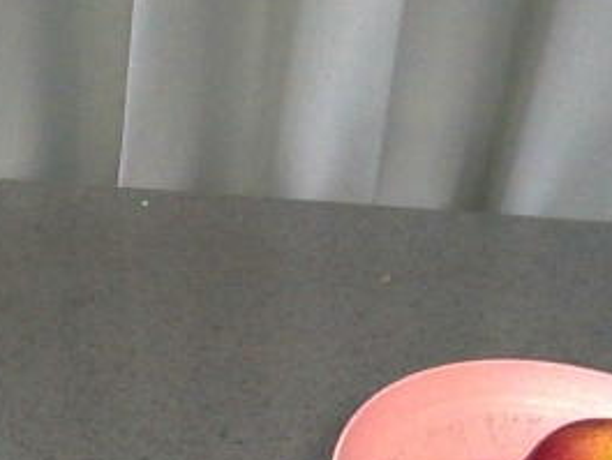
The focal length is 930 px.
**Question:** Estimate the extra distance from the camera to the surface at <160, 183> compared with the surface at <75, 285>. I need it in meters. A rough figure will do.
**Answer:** 0.14 m

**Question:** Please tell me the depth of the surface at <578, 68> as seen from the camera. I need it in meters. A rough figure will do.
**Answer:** 0.70 m

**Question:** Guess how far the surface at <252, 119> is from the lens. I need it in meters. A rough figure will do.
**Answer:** 0.74 m

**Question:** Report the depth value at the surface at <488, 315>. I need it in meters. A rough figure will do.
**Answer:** 0.61 m

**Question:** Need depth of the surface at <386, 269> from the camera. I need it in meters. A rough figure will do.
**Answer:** 0.66 m

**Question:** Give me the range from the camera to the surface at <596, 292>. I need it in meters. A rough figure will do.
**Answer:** 0.66 m

